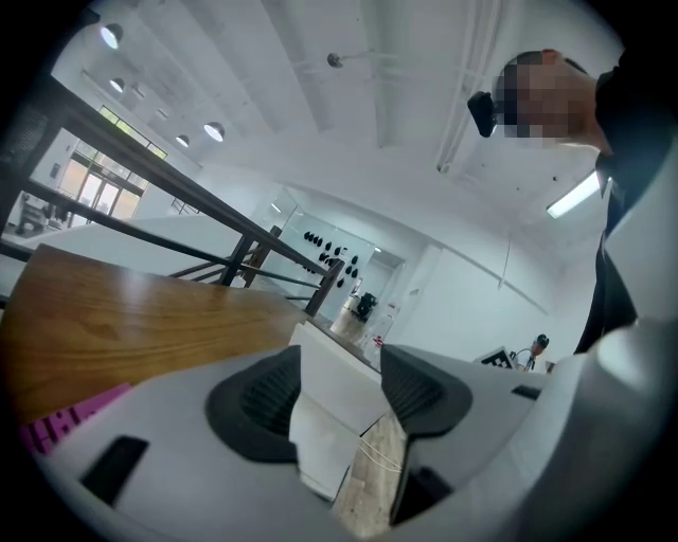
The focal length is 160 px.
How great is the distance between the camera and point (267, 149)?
3155mm

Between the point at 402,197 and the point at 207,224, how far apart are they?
9.043 ft

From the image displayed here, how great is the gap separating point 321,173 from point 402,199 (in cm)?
150.3

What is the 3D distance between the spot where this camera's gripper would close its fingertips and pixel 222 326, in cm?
39.9

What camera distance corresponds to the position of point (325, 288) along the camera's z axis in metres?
2.199

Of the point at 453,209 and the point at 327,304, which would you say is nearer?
the point at 453,209

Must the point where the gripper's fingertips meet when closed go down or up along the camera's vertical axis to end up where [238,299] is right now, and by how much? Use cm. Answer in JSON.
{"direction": "down", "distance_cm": 6.2}

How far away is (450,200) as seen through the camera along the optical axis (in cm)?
204.0

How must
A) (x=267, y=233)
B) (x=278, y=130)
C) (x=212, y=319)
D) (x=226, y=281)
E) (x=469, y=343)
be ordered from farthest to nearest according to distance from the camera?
(x=278, y=130) > (x=469, y=343) > (x=267, y=233) > (x=226, y=281) > (x=212, y=319)

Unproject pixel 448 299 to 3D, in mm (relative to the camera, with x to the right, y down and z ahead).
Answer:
(1433, 397, 1857)

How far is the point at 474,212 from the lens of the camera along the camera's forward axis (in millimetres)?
1934

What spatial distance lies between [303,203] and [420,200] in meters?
3.526

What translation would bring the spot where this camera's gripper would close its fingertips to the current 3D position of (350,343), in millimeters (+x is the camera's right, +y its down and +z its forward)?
(44, 327, 658)

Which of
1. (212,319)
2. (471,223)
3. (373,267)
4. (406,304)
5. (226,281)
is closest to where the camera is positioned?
(212,319)

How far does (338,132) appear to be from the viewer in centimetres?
277.2

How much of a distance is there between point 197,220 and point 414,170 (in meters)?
3.229

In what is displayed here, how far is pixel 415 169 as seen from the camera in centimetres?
225.8

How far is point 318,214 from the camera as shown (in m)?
4.590

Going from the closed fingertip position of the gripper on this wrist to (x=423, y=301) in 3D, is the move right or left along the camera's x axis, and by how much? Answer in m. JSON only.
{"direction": "right", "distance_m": 1.077}

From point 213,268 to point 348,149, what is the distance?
308.4cm

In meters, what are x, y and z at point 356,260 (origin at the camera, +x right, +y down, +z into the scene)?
(0.437, -0.215, 4.200)

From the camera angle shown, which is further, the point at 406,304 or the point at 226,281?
the point at 406,304

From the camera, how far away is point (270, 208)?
12.405 ft

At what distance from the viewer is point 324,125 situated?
106.45 inches

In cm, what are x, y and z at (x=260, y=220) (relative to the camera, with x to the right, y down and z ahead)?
(-182.7, -110.9, 335.7)

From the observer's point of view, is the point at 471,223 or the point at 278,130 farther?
the point at 278,130

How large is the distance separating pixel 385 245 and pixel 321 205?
219.5 cm
